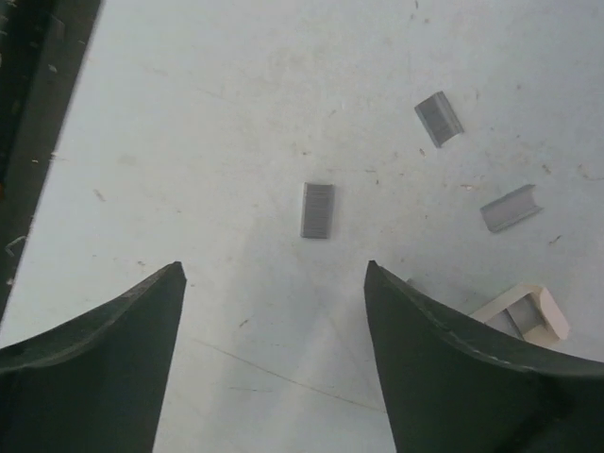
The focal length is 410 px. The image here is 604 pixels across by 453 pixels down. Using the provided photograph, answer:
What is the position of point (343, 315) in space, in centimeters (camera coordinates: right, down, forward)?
(2.1, 4.6, 21.2)

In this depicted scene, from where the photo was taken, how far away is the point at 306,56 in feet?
0.601

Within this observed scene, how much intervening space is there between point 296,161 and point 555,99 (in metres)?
0.125

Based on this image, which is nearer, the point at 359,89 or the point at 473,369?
the point at 473,369

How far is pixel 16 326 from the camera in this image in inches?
7.80

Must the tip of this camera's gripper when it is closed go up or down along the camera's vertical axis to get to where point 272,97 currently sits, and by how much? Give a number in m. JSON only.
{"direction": "up", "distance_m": 0.076}

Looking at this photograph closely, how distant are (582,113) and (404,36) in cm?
9.4

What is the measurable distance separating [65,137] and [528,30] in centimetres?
21.7

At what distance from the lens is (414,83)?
0.190m

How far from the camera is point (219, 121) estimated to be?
18.6 cm

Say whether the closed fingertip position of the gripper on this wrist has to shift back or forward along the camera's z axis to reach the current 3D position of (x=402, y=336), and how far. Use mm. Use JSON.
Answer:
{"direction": "back", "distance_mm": 44}

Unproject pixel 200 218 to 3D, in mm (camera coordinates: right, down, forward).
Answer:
(-49, -4, 195)

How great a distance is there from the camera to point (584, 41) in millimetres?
193

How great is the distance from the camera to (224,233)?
19.8 centimetres

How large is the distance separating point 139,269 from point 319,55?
13.3 centimetres

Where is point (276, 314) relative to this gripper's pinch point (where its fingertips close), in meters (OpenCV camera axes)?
(-0.002, 0.028, 0.060)

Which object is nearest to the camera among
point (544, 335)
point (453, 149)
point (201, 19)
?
point (201, 19)

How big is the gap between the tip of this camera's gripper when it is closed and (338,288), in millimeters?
68

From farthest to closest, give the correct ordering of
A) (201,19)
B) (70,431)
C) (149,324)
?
1. (201,19)
2. (149,324)
3. (70,431)

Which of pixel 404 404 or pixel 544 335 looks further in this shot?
pixel 544 335

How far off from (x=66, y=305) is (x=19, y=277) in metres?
0.026

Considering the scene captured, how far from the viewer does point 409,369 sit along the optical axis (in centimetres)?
10.0

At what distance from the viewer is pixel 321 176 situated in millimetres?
196

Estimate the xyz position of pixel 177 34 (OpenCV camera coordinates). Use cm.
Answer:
(-5.5, -8.5, 17.6)

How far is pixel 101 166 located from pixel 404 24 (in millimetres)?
153

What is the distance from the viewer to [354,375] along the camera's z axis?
221mm

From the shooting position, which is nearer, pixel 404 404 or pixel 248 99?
pixel 404 404
